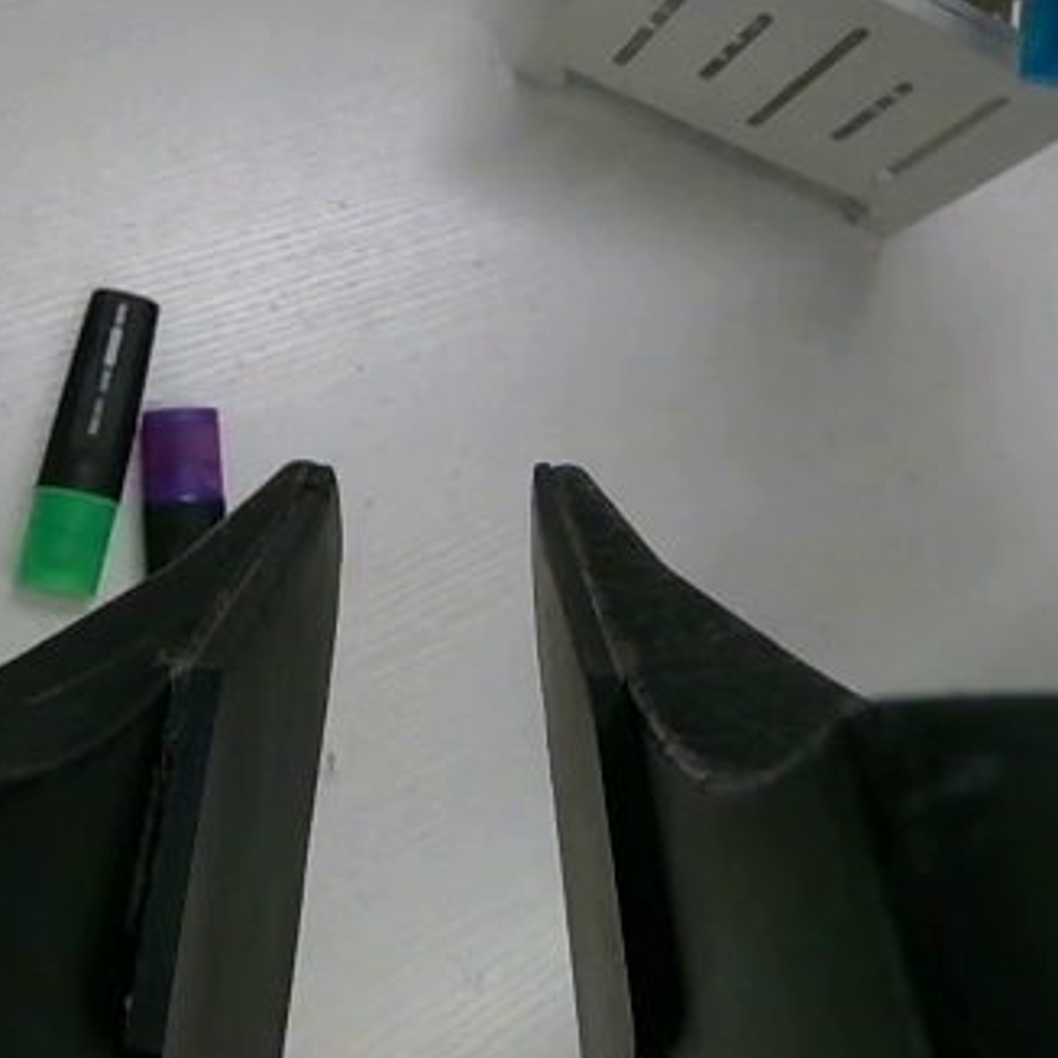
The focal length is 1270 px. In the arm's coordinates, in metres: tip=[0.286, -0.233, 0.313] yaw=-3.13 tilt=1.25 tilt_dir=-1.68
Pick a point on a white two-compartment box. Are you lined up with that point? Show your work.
White two-compartment box: pixel (842, 46)
Going straight down, the gripper lands at: (169, 684)
Offset right in the image ≈ 0.213 m
Offset up in the image ≈ 0.219 m
Image right, in the arm's axes = (cos(yaw), sin(yaw)) = (cos(-3.13), sin(-3.13)) = (-1.000, -0.012)
Image up, in the arm's axes = (-sin(yaw), cos(yaw)) = (0.012, -1.000)
Move = offset right × image right + offset up × image up = 0.213 × (-1.000, -0.012) + 0.219 × (0.012, -1.000) = (-0.210, -0.222) m
Target = tip + move = (0.286, -0.233) + (-0.210, -0.222) = (0.076, -0.455) m
Distance to move = √((-0.210)² + (-0.222)²) = 0.306 m
Lined up (within 0.02 m)? 0.306 ≥ 0.02, so no
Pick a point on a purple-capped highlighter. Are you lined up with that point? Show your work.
Purple-capped highlighter: pixel (182, 441)
Going straight down, the gripper lands at: (169, 684)
Offset right in the image ≈ -0.002 m
Offset up in the image ≈ 0.077 m
Image right, in the arm's axes = (cos(yaw), sin(yaw)) = (cos(-3.13), sin(-3.13)) = (-1.000, -0.012)
Image up, in the arm's axes = (-sin(yaw), cos(yaw)) = (0.012, -1.000)
Move = offset right × image right + offset up × image up = -0.002 × (-1.000, -0.012) + 0.077 × (0.012, -1.000) = (0.003, -0.077) m
Target = tip + move = (0.286, -0.233) + (0.003, -0.077) = (0.289, -0.310) m
Distance to move = √(0.003² + (-0.077)²) = 0.077 m
Lined up (within 0.02 m)? 0.077 ≥ 0.02, so no
